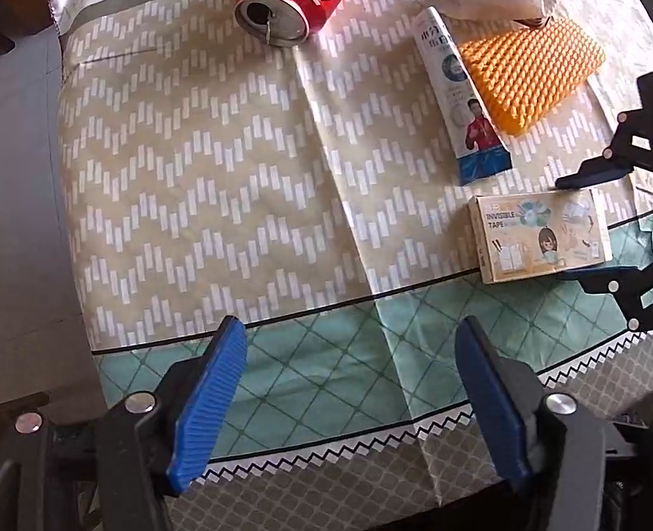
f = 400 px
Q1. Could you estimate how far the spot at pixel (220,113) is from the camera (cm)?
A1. 25.3 cm

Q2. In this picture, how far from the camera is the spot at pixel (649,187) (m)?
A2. 0.259 m

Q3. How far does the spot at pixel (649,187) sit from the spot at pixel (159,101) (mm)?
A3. 399 mm

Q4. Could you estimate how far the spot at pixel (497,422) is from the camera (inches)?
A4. 3.2 in

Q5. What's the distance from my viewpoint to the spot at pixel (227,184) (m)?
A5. 0.249 m

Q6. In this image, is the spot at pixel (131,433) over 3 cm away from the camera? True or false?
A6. True

